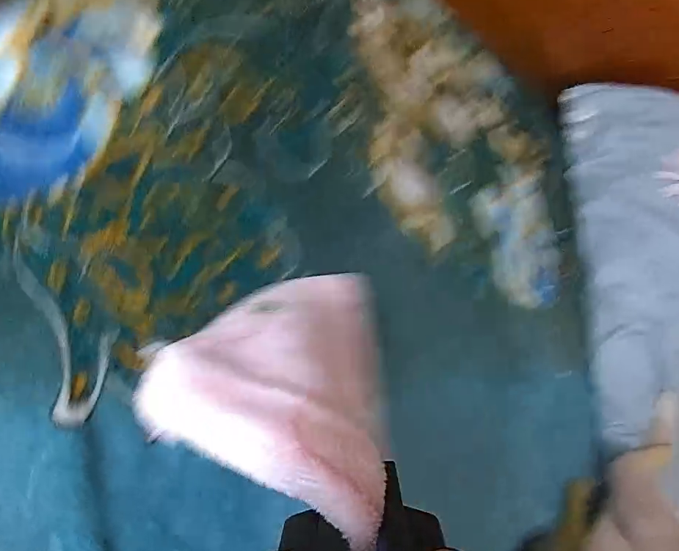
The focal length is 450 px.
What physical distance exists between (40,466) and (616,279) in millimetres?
733

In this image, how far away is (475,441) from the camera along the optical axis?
354 millimetres

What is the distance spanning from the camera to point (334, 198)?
0.32 metres

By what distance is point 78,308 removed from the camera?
18.1 cm

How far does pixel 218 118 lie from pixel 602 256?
0.62 meters

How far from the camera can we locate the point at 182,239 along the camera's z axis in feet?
0.76

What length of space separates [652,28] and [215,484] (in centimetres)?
85.2

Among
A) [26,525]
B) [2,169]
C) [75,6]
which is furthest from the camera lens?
[75,6]

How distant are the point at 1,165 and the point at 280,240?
170mm

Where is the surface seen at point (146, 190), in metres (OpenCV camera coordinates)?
(-0.102, -0.048, 0.224)

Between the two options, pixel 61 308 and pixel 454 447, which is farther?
pixel 454 447

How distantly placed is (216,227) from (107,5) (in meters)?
0.18

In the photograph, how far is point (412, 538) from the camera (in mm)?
76

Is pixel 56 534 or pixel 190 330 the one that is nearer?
pixel 56 534

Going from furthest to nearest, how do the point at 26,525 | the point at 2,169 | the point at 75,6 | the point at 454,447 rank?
the point at 454,447, the point at 75,6, the point at 2,169, the point at 26,525

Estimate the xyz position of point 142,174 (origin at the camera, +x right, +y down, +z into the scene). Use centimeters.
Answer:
(-10.6, -5.8, 22.5)

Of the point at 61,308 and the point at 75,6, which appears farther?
the point at 75,6

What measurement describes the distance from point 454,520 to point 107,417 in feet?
0.88

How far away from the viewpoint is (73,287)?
0.18m

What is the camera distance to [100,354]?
18.2 cm

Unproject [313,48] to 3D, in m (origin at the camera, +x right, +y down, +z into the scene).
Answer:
(-0.023, -0.201, 0.362)

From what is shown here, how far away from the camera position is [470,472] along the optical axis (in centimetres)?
34.0

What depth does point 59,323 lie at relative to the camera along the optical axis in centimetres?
17.3
